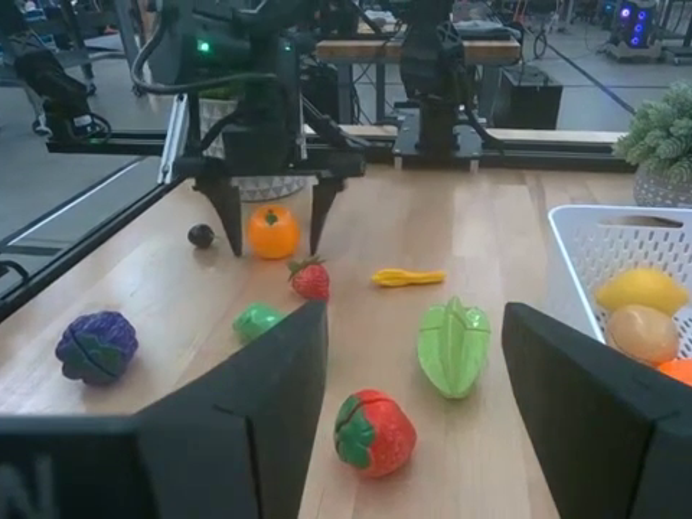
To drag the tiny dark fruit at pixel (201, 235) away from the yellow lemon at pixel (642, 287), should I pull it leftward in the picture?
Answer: yes
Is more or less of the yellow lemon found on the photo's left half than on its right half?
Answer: less
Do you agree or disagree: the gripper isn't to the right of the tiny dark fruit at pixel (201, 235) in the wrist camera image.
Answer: disagree
